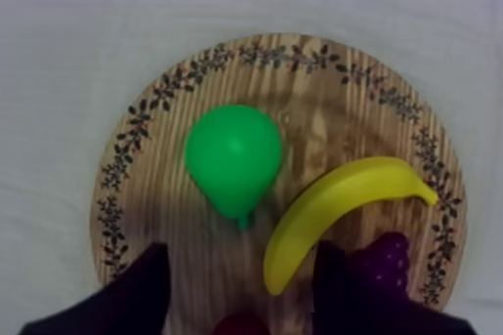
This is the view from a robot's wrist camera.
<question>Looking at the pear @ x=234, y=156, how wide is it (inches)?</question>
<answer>I'd estimate 2.7 inches.</answer>
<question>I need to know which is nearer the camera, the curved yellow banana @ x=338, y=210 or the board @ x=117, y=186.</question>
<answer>That would be the curved yellow banana.</answer>
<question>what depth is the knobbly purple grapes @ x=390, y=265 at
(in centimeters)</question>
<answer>It's about 27.2 centimeters away.</answer>
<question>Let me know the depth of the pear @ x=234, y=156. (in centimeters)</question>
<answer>Approximately 25.4 centimeters.</answer>
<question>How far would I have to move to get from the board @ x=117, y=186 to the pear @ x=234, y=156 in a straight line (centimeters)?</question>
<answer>Best guess: 11.8 centimeters.</answer>
